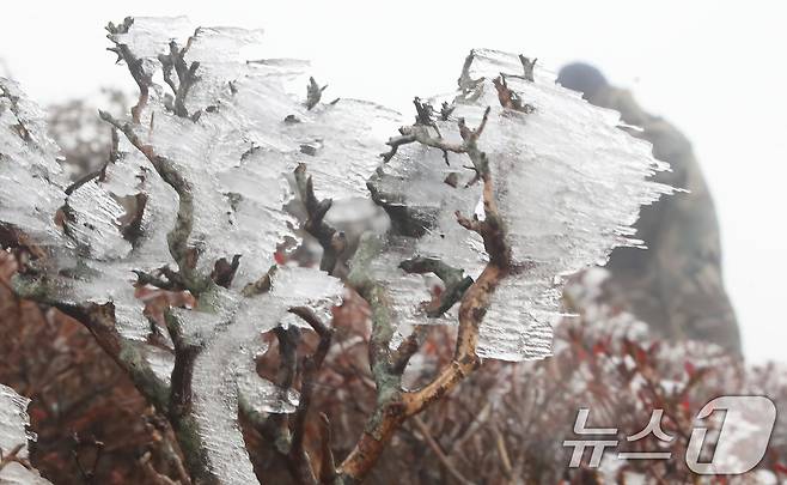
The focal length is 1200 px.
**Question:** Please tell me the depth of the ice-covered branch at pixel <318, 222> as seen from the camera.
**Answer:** 98.1 cm

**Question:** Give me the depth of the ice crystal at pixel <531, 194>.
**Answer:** 90.2 cm

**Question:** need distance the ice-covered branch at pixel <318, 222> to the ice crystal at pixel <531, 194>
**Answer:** 18.4 cm

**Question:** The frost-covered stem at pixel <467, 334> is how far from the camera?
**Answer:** 87.6 cm

